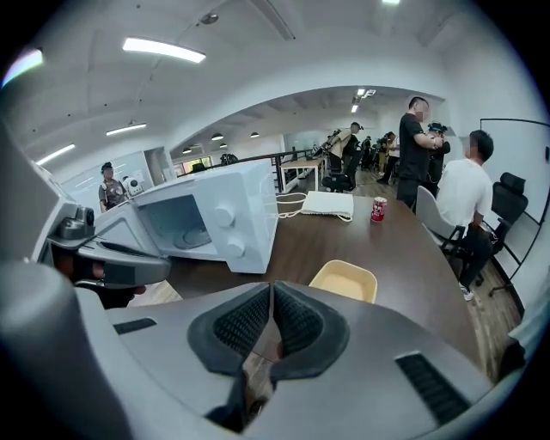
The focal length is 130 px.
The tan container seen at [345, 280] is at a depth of 25.3 cm.
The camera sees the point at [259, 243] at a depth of 26.2 cm.
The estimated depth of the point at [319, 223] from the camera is 49.1 cm.
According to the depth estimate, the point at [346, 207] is 52.3 cm from the camera.
